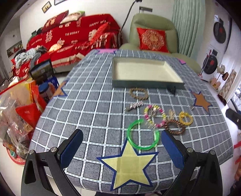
the tray near (144, 70) to the yellow star near (128, 164) dist: 37.2 cm
the small black clip near (172, 90) vs the point at (47, 133) farther: the small black clip near (172, 90)
measured depth of the yellow star near (128, 164): 16.2 cm
camera range to the checked tablecloth near (93, 108): 25.3 cm
the point at (87, 86) camera depth: 31.5 cm
